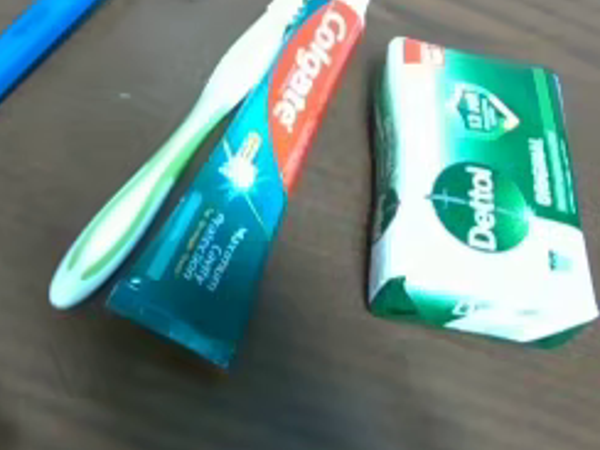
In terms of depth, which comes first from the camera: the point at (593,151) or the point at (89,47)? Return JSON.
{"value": "point at (89,47)"}
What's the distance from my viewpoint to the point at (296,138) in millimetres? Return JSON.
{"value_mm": 227}
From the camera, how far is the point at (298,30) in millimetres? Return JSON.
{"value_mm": 244}
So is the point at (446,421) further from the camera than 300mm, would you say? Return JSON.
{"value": false}
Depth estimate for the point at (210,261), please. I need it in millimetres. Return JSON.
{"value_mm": 202}
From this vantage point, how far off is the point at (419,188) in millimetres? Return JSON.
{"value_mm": 216}
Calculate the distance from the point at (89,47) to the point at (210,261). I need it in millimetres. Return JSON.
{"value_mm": 88}
